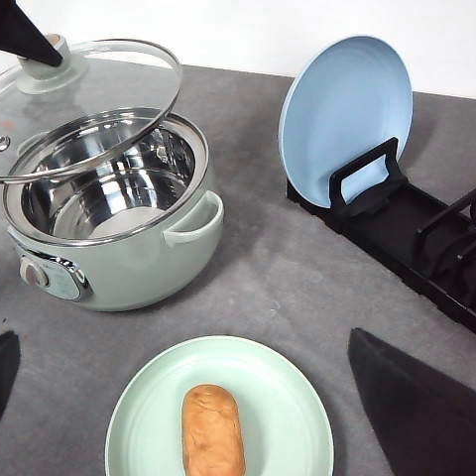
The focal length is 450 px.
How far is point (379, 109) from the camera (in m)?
0.569
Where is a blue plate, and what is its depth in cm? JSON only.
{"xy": [349, 104], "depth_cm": 55.2}
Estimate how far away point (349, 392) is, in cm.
43.0
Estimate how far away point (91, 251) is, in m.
0.438
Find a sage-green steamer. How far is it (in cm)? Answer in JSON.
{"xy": [127, 269], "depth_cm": 45.8}
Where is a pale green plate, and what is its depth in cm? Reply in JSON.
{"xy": [147, 427], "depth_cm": 43.1}
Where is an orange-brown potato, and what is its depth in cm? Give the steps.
Location: (214, 429)
Opposite edges: (181, 429), (240, 429)
Span in the image = 240 − 181 = 59 px
Actual span ≈ 4.9 cm
Distance from the camera = focal length × actual span / span in the image = 450 × 4.9 / 59 = 37.4 cm
